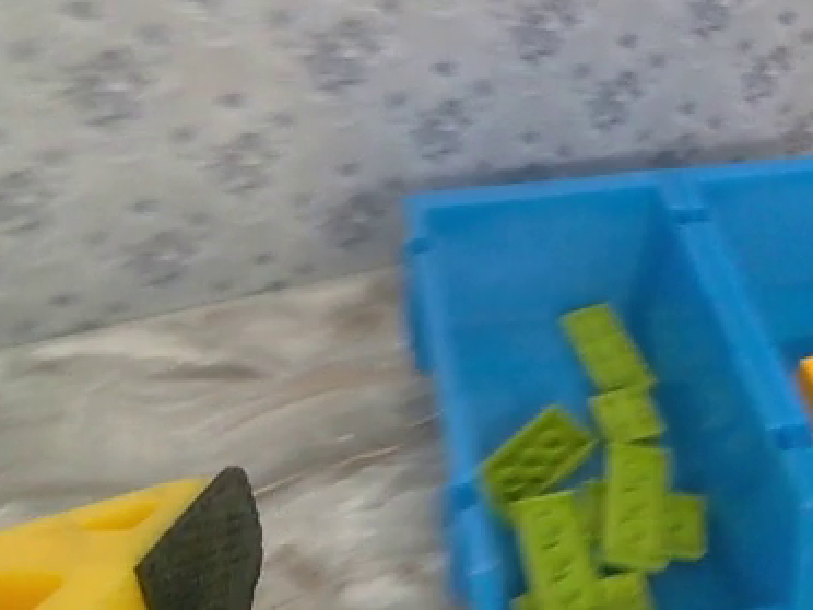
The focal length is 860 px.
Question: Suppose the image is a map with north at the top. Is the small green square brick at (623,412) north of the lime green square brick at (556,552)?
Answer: yes

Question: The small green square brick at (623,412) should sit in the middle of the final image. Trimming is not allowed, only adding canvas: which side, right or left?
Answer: right

